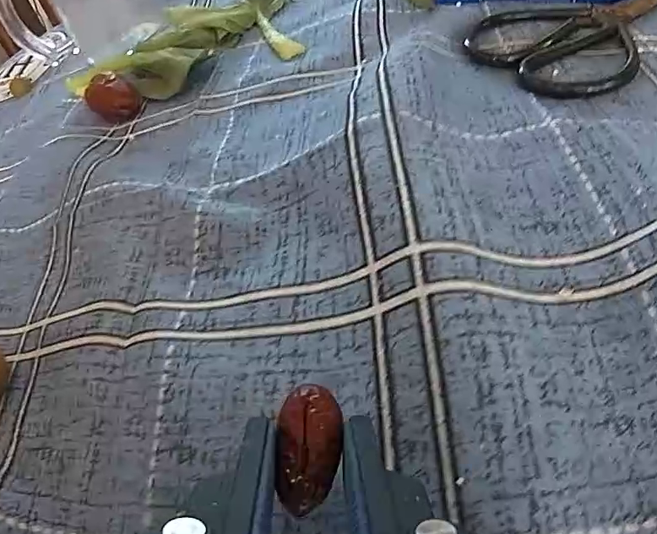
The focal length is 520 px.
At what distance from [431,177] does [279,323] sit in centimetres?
7.1

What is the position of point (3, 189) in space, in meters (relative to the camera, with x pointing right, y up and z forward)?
(-0.210, 0.054, 0.288)

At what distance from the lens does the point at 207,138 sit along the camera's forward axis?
0.250 metres

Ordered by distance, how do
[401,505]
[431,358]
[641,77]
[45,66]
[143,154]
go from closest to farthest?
[401,505], [431,358], [641,77], [143,154], [45,66]

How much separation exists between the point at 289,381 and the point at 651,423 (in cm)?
10.2

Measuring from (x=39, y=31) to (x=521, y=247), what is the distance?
1.574 meters

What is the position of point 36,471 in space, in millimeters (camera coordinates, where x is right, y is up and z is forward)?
(-99, -68, 146)

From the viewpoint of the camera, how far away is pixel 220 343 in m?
0.162

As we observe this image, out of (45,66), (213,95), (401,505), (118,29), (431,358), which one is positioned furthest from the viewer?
(45,66)

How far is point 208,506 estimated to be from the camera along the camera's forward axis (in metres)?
0.078

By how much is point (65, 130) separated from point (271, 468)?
299mm

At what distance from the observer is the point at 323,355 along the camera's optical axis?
0.151 m

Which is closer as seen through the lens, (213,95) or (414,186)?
(414,186)

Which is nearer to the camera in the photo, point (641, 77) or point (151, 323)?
point (151, 323)

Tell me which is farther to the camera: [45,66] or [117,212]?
[45,66]

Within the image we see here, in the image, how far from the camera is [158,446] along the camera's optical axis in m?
0.143

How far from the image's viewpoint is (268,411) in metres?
0.142

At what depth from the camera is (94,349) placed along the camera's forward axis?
174mm

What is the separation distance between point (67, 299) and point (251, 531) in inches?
6.27

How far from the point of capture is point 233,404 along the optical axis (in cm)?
14.6

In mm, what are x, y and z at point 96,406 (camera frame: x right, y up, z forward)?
(-78, -46, 157)

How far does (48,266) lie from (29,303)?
0.84 inches

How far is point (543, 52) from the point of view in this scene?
0.228 metres
